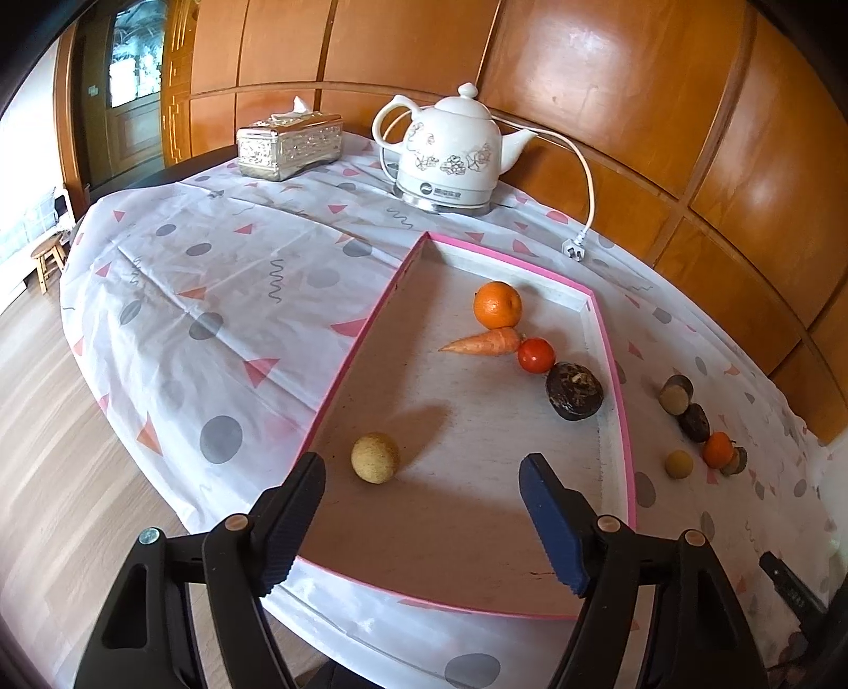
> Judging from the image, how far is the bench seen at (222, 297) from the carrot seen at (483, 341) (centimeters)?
roughly 22 cm
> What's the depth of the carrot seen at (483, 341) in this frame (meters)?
roughly 0.24 m
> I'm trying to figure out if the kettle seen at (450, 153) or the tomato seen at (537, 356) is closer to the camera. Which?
the tomato
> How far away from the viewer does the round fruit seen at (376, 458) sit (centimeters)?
roughly 15 cm
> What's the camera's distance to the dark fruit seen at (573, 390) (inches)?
roughly 8 in
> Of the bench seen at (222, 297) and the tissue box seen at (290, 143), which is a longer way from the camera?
the tissue box
